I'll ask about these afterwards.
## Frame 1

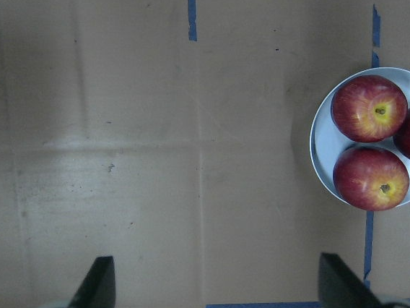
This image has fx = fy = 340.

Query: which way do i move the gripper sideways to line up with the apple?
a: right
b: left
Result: a
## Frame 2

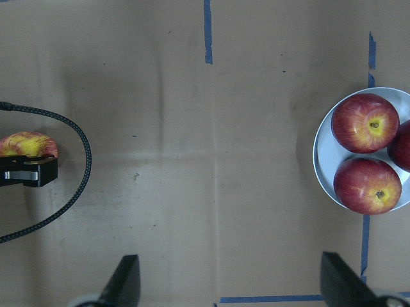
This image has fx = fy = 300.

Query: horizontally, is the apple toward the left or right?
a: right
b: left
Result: a
